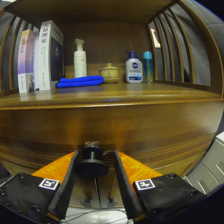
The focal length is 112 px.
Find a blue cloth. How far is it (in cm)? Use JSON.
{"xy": [80, 81], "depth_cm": 30.3}
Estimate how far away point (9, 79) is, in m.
0.253
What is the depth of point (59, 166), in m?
0.097
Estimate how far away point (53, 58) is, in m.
0.299
